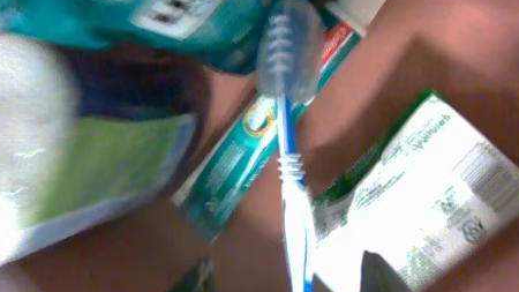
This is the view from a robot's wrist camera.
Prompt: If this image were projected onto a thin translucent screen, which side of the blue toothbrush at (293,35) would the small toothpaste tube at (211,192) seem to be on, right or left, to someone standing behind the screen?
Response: right

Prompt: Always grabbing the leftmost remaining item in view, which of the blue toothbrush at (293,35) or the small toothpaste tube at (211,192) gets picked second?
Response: the blue toothbrush

